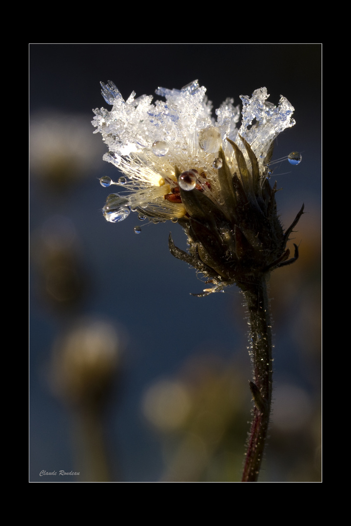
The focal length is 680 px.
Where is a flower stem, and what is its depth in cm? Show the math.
Location: (259, 374)
Endpoints: (254, 481), (260, 276)
Size in the image = √((260 − 254)² + (481 − 276)²) = 205 px
True size ≈ 1.6 cm
Depth = focal length × true size / size in the image = 680 × 1.6 / 205 = 5.3 cm
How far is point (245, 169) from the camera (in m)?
0.052
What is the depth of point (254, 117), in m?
0.054
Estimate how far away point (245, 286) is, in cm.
5.3
